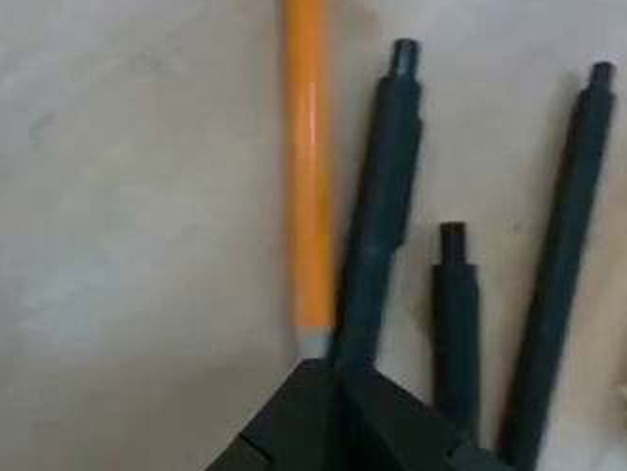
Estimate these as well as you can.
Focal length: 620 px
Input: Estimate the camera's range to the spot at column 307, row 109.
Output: 119 mm
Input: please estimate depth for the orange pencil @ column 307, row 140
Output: 118 mm
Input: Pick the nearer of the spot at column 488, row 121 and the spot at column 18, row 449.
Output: the spot at column 18, row 449
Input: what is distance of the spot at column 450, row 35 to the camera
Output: 151 mm
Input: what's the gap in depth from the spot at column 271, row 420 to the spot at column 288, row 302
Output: 41 mm
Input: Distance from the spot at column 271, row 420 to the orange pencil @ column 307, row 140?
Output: 58 mm
